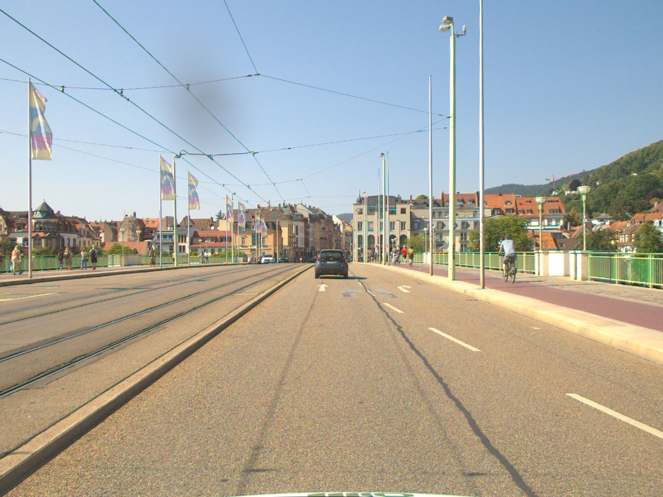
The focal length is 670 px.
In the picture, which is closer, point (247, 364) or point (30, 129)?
point (247, 364)

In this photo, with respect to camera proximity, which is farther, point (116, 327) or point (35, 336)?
point (116, 327)

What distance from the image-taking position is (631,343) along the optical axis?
1016 cm

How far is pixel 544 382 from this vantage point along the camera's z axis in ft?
25.6

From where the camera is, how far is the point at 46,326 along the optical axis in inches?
491

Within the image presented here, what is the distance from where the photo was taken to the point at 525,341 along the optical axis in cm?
1113

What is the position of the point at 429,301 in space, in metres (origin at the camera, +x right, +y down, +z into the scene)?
(2.88, 1.49, 19.82)

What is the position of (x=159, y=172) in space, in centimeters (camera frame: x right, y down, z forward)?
(-1586, -668, 6138)

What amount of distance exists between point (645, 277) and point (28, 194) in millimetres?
29147

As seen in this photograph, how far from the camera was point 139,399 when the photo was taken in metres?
6.75

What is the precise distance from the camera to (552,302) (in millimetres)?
16527

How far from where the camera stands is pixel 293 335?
38.6 ft

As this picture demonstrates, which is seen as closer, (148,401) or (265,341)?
(148,401)

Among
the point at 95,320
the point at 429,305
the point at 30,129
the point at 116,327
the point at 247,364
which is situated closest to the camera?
the point at 247,364

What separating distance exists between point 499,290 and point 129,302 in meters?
11.2

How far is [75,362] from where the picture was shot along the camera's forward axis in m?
8.54

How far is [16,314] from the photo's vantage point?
15.1 m

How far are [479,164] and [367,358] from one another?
14.7 metres

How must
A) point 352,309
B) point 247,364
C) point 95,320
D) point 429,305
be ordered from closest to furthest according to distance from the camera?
point 247,364
point 95,320
point 352,309
point 429,305

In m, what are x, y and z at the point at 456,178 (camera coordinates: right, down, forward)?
(5.35, -2.86, 28.78)

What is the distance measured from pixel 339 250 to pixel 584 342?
2335 cm

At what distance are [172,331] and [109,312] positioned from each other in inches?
157

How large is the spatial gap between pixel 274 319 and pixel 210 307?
99.8 inches
